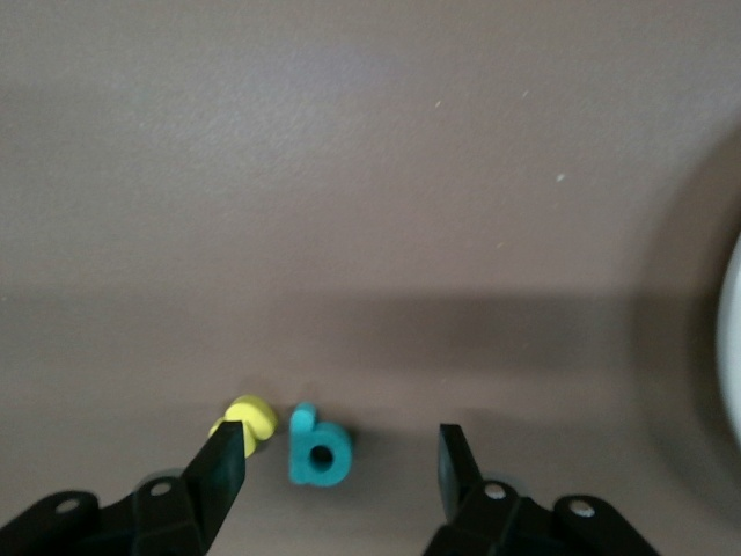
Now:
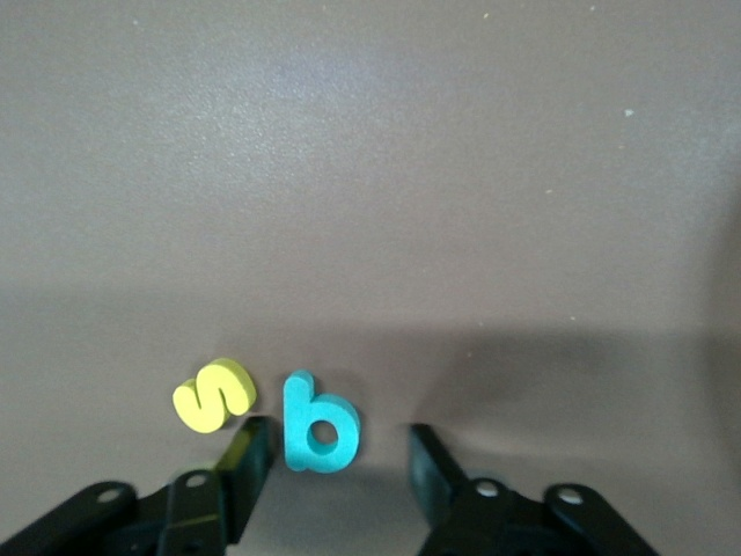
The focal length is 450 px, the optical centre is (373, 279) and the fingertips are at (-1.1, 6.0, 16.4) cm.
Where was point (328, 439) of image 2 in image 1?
[326, 459]
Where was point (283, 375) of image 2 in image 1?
[290, 408]
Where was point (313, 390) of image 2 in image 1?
[314, 421]
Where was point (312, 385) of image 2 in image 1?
[313, 416]
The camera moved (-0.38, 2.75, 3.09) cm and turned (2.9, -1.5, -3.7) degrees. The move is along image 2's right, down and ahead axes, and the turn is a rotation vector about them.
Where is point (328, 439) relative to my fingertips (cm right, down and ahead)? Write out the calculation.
Match in image 1: (326, 459)
Lens distortion: small
With the camera's turn undone = (326, 459) rotated by (-2.9, 1.5, 3.7) degrees = (325, 482)
Disparity in y = 482 - 439 = 43 px
Pixels from centre = 482 - 279 = 203 px
Depth = (focal length * move down - pixels from centre * move ahead) / disparity = (450 * 2.75 - 203 * 3.09) / 43 = (1237.5 - 627.27) / 43 = 610.23 / 43 = 14.2 cm
Right of the camera = (x - centre x) * depth / focal length = (328 - 373) * 14.2 / 450 = -1.4 cm
Down from the camera = (y - centre y) * depth / focal length = (439 - 279) * 14.2 / 450 = 5.0 cm
Offset = (right, down, depth) - fingertips = (-1.4, 5.0, 14.2) - (-1.1, 6.0, 16.4) = (-0.3, -1.0, -2.2) cm
Is that point where the fingertips would close? maybe
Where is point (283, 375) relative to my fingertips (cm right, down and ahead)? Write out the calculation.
Match in image 1: (290, 408)
Lens distortion: small
With the camera's turn undone = (290, 408) rotated by (-2.9, 1.5, 3.7) degrees = (292, 427)
Disparity in y = 427 - 375 = 52 px
Pixels from centre = 427 - 279 = 148 px
Depth = (focal length * move down - pixels from centre * move ahead) / disparity = (450 * 2.75 - 148 * 3.09) / 52 = (1237.5 - 457.32) / 52 = 780.18 / 52 = 15.0 cm
Right of the camera = (x - centre x) * depth / focal length = (283 - 373) * 15.0 / 450 = -3.0 cm
Down from the camera = (y - centre y) * depth / focal length = (375 - 279) * 15.0 / 450 = 3.2 cm
Offset = (right, down, depth) - fingertips = (-3.0, 3.2, 15.0) - (-1.1, 6.0, 16.4) = (-1.9, -2.8, -1.4) cm
Is that point where the fingertips would close? no
